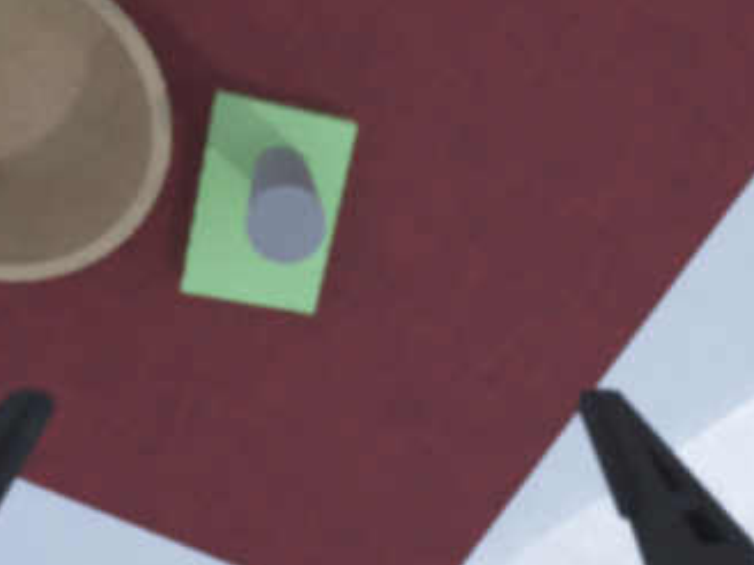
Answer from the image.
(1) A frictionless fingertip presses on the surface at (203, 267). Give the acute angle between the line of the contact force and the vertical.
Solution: 0°
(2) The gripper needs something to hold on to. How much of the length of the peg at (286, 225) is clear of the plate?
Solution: 3 inches
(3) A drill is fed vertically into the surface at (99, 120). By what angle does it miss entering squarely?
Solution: 0°
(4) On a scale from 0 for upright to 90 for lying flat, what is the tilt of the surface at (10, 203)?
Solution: 31°
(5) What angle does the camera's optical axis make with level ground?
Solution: 68°
